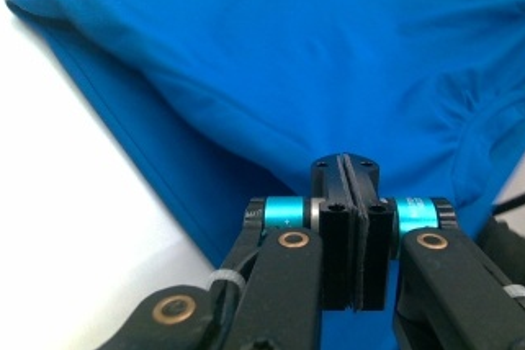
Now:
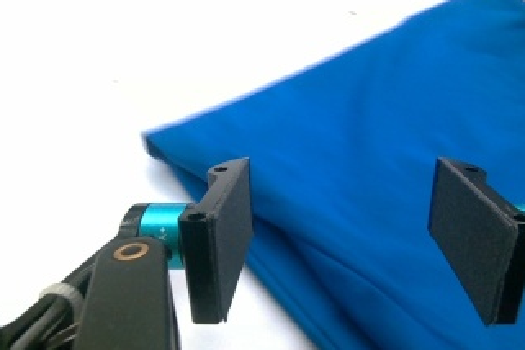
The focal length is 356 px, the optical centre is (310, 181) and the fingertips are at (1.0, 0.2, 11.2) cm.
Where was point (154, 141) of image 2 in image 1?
[25, 7]
